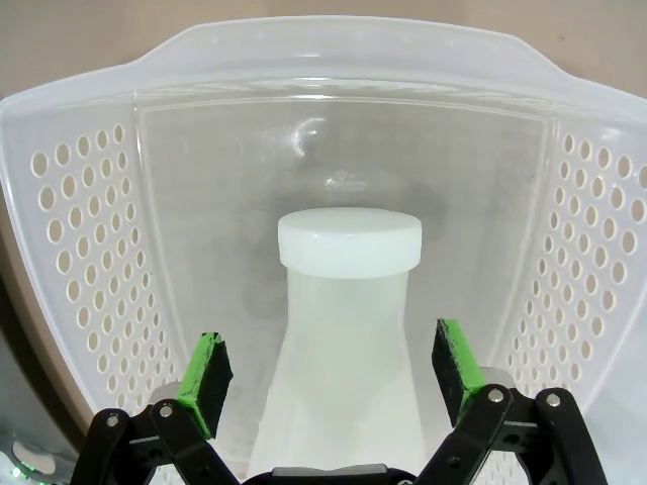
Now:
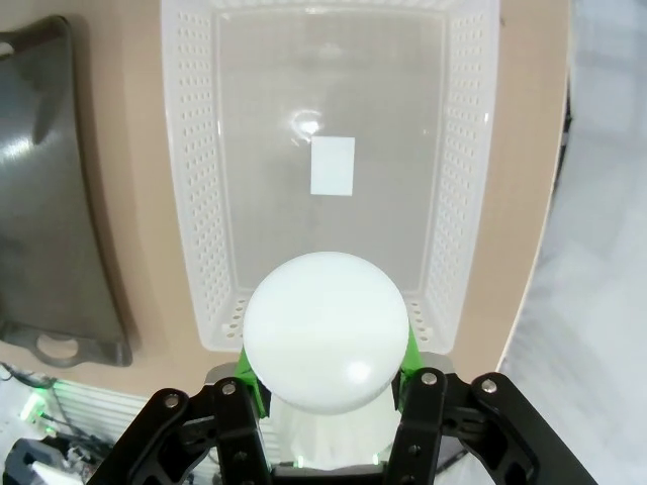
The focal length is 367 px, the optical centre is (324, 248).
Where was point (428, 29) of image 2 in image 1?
[520, 143]
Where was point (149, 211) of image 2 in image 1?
hidden
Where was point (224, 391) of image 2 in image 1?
on the gripper
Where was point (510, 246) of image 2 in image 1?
hidden
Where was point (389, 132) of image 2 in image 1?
[436, 310]
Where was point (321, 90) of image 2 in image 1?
hidden
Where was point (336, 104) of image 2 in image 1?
hidden
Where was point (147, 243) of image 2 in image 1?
hidden
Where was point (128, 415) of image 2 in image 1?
hidden
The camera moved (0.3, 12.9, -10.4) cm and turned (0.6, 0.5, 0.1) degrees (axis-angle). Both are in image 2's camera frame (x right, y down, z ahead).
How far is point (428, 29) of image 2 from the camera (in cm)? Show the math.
Same point in image 1: (520, 143)
Lens distortion: too large to triangulate
Depth by eye: about 24.7 cm
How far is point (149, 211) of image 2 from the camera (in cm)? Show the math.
Same point in image 1: hidden, so can't triangulate
Depth by eye: about 32.2 cm
